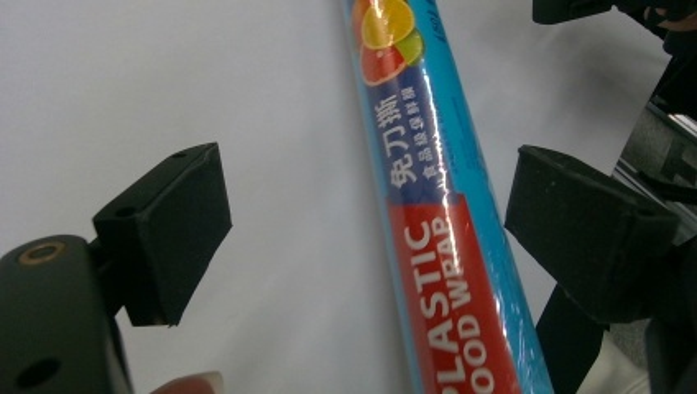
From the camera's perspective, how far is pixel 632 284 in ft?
0.231

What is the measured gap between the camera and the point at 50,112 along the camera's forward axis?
0.186m

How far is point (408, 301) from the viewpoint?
162mm

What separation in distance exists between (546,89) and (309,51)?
19.3 cm

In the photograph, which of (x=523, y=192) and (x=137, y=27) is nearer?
(x=523, y=192)

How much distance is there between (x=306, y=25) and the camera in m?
0.250

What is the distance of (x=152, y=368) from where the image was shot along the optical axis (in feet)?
0.524

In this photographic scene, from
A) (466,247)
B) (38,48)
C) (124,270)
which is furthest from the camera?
(38,48)

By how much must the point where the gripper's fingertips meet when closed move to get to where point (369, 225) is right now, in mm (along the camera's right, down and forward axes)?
(7, 21, 103)

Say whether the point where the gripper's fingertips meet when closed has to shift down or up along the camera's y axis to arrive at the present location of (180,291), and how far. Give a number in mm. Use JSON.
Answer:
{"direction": "down", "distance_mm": 25}

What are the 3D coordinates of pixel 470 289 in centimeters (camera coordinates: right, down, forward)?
(5.1, 3.9, 14.9)

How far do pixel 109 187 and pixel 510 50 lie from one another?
11.98 inches

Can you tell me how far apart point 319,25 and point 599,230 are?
23.4 centimetres

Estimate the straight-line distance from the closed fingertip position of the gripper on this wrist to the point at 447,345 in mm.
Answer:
84

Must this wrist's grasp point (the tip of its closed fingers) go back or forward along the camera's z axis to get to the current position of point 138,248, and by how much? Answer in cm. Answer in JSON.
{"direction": "back", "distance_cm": 4.1}

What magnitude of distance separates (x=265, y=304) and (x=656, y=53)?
1.433 feet

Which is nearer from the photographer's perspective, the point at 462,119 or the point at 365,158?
the point at 462,119

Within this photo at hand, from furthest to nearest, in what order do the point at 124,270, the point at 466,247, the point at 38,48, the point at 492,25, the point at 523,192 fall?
1. the point at 492,25
2. the point at 38,48
3. the point at 466,247
4. the point at 523,192
5. the point at 124,270

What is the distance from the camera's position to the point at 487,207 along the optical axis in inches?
6.43

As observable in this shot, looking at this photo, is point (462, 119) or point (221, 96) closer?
point (462, 119)

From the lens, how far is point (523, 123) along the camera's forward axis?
0.268 meters

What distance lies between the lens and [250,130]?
21.2cm

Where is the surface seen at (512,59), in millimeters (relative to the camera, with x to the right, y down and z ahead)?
(134, -113, 291)

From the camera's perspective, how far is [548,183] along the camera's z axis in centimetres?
8.5

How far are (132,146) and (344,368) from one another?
0.161 metres

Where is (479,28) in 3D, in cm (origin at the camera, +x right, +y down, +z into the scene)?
(10.8, -14.0, 29.4)

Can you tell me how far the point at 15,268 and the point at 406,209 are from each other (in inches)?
5.38
